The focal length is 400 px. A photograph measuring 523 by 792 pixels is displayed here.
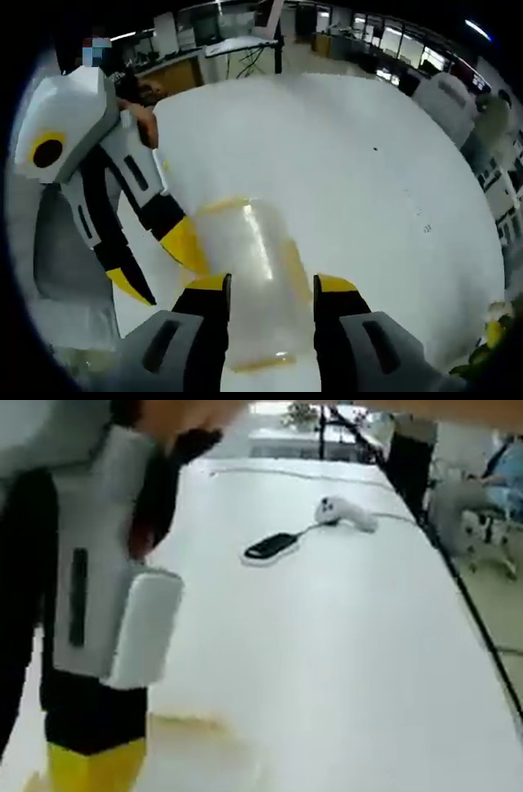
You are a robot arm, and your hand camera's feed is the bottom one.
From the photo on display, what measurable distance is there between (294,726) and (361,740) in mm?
54

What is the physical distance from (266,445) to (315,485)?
94.29 inches

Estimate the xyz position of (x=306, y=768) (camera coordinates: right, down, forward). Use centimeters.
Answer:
(3.4, 11.9, 25.7)

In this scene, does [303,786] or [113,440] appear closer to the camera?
[113,440]

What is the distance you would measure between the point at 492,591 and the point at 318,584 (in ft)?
8.029

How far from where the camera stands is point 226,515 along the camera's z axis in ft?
2.732

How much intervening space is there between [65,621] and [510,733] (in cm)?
34.5

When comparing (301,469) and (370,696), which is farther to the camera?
(301,469)

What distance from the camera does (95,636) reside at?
92 mm

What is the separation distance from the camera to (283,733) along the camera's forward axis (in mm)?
287

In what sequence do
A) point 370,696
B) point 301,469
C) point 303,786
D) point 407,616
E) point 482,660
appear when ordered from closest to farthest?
point 303,786 < point 370,696 < point 482,660 < point 407,616 < point 301,469

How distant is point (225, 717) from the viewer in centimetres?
30.1

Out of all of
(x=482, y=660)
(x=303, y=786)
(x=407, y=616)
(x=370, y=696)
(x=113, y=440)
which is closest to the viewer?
(x=113, y=440)

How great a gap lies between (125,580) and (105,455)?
0.034 m

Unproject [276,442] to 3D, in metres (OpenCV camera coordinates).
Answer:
(0.165, -1.346, 3.250)

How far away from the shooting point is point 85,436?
0.086 meters

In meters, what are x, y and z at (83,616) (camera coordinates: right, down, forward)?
(-0.045, 0.004, 0.094)

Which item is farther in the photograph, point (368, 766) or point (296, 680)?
point (296, 680)

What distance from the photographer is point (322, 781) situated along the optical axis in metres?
0.246

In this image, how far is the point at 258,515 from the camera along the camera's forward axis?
0.823 meters

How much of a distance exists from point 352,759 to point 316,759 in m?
0.027

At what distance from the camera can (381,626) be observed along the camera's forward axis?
42.8 cm

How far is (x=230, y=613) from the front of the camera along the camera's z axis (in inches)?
17.73
